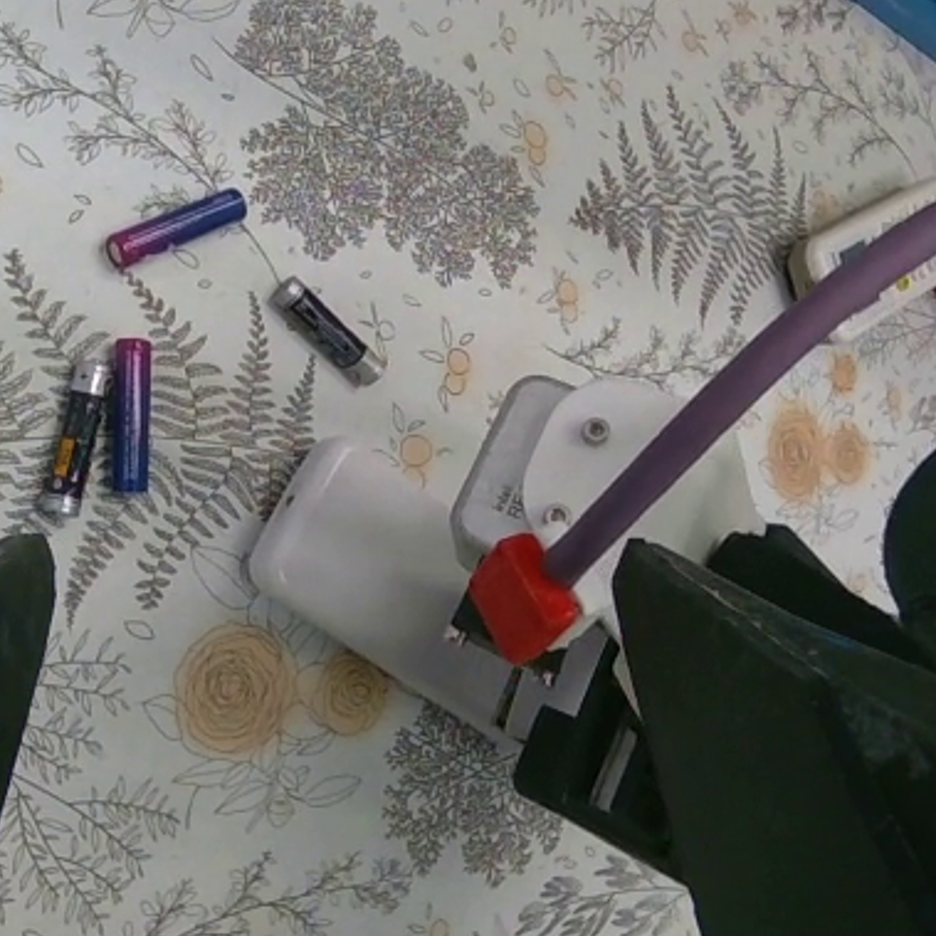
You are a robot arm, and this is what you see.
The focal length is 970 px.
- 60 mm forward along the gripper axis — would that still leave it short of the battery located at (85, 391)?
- Yes.
